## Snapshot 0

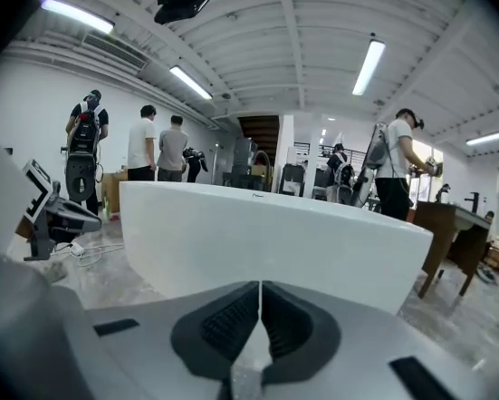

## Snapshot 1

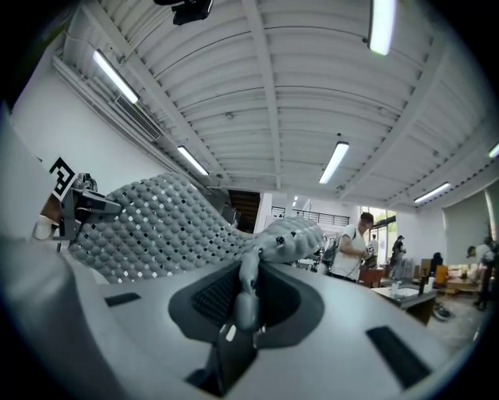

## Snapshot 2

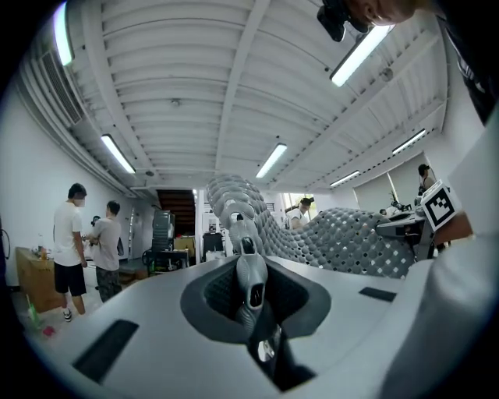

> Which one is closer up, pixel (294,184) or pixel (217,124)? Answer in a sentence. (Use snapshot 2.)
It looks like pixel (217,124) is nearer.
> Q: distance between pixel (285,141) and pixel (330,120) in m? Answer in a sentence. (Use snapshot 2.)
They're about 0.90m apart.
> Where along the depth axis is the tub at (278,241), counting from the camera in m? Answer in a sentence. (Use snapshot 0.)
The depth is 0.30m.
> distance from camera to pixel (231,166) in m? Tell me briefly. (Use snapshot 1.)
Approximately 3.08m.
